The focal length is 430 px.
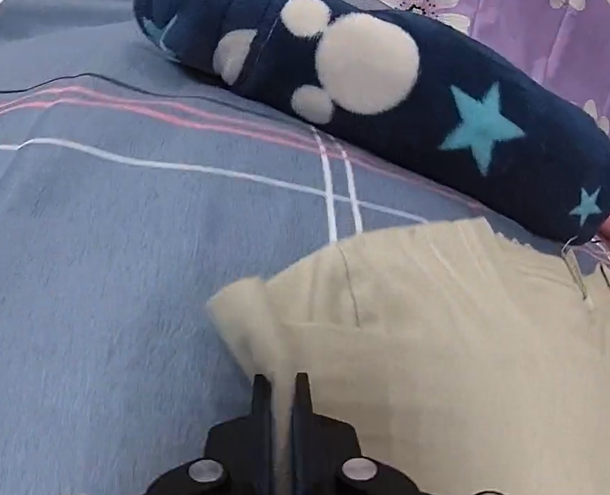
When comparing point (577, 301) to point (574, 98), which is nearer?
point (577, 301)

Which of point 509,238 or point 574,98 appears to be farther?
point 574,98

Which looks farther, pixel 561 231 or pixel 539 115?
pixel 561 231

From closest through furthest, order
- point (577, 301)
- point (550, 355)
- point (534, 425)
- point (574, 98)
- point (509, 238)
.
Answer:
point (534, 425) < point (550, 355) < point (577, 301) < point (509, 238) < point (574, 98)

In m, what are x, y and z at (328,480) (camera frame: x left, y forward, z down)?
(-0.005, 0.078, 0.047)

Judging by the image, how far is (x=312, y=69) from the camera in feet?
0.779

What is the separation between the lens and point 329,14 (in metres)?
0.224

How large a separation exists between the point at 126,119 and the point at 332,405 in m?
0.164

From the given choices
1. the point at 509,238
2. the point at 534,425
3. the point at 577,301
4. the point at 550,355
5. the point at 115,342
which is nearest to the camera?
the point at 115,342

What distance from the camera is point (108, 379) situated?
4.43 inches

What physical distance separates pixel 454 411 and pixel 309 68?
0.198 metres

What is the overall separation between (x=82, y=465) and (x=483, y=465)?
0.423 ft

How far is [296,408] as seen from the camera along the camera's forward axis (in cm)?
10.1

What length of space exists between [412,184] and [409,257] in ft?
0.269

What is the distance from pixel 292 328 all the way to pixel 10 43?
30.6cm

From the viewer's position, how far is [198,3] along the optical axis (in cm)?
22.4

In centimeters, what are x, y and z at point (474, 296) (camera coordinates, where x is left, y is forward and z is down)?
(-7.8, 18.4, 2.1)

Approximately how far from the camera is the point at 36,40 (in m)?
0.253

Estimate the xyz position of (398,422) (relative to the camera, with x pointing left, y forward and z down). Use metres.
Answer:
(-0.030, 0.127, 0.055)

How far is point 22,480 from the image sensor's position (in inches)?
3.31

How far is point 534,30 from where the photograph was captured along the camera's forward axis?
813 mm

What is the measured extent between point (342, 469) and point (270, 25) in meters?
0.231

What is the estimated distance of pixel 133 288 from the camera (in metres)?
0.135
